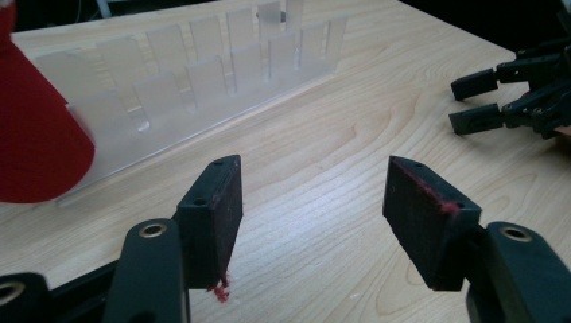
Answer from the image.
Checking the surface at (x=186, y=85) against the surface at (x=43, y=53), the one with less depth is the surface at (x=186, y=85).
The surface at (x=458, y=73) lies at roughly 14 in from the camera.
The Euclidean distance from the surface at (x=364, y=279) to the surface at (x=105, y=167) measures 8 in.
